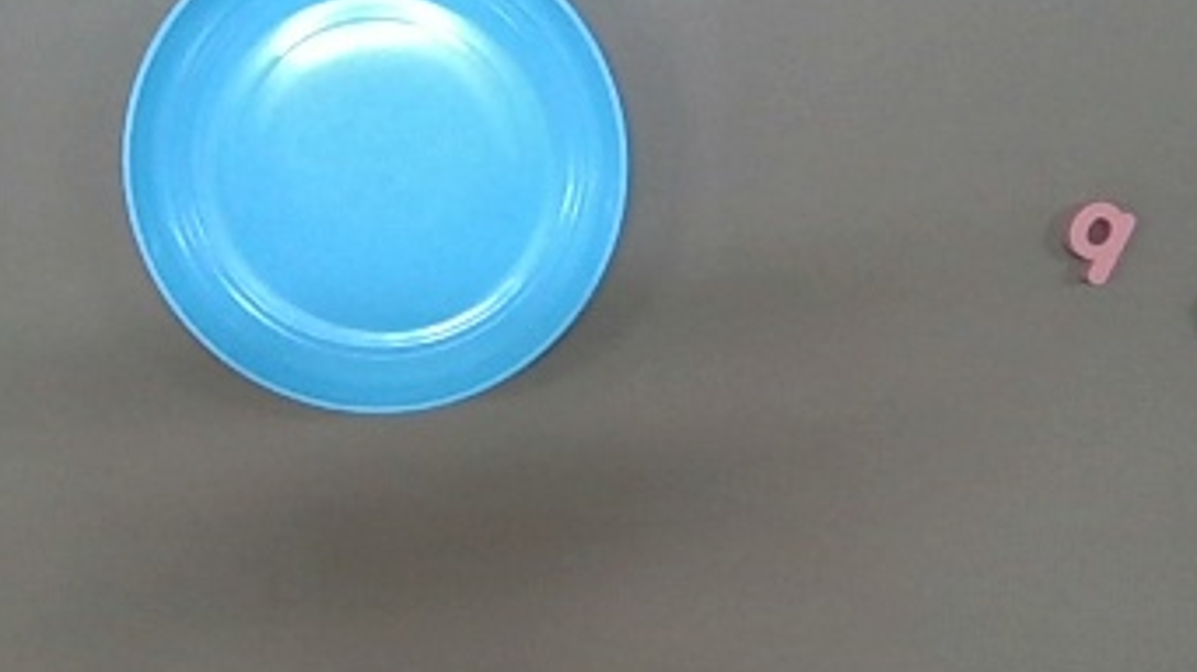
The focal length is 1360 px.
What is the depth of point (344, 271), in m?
0.556
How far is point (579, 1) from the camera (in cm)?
54.7
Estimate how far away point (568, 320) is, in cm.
54.4
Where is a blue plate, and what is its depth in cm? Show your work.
Location: (379, 162)
Edge pixels: (124, 164), (628, 164)
Span in the image = 628 - 124 = 504 px
True span ≈ 19.8 cm
Depth = focal length * true span / span in the image = 1360 * 19.8 / 504 = 53.4 cm
